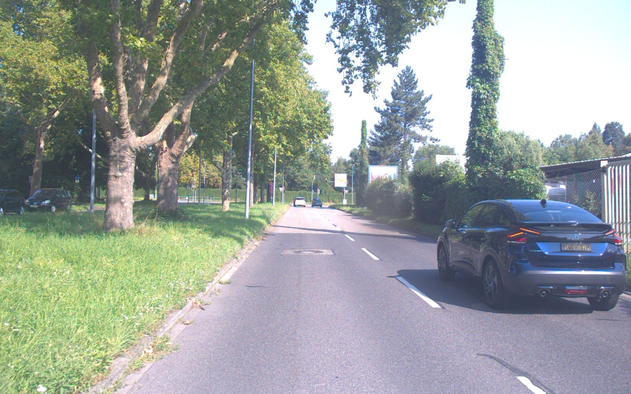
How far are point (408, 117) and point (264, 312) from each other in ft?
226

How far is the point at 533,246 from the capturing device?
6.85m

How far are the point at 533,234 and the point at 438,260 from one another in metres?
6.78

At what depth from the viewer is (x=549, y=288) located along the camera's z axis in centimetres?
666

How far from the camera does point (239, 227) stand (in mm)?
18732

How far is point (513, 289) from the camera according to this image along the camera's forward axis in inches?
279

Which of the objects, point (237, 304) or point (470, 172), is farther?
point (470, 172)

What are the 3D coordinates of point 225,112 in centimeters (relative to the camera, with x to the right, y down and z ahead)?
(-474, -428, 2873)

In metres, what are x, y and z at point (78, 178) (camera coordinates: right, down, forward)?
(-27.00, -1.99, 62.04)

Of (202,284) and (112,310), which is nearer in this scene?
(112,310)

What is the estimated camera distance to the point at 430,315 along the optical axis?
23.6 ft

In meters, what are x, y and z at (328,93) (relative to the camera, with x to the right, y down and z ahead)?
(1.64, -12.41, 67.99)

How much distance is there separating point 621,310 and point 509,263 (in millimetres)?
1682

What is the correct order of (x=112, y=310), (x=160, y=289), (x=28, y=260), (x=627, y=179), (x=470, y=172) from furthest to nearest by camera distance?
(x=470, y=172) > (x=627, y=179) > (x=28, y=260) > (x=160, y=289) > (x=112, y=310)

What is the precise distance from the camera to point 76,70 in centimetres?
3801

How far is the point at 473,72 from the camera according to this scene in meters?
19.5

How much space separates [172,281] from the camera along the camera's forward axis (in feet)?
25.5

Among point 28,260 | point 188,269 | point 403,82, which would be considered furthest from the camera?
point 403,82

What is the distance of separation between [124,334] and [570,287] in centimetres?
518

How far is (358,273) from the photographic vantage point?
1110 cm

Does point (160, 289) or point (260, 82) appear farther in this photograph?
point (260, 82)

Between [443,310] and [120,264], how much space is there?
4628 mm

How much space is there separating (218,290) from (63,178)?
62788mm
